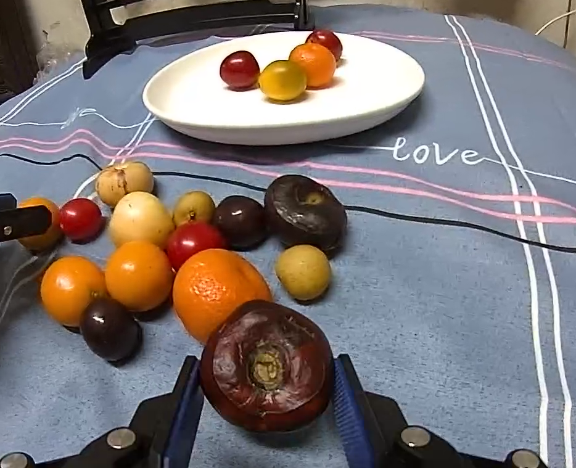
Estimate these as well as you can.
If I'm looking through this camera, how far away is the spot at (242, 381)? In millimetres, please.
Roughly 98 millimetres from the viewpoint.

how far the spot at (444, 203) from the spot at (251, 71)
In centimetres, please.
Somewhere around 22.1 centimetres.

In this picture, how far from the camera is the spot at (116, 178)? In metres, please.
Somewhere near 0.229 metres.

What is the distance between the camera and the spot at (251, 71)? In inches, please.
The depth is 13.2 inches.

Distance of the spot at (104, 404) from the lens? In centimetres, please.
It's 14.3 centimetres away.

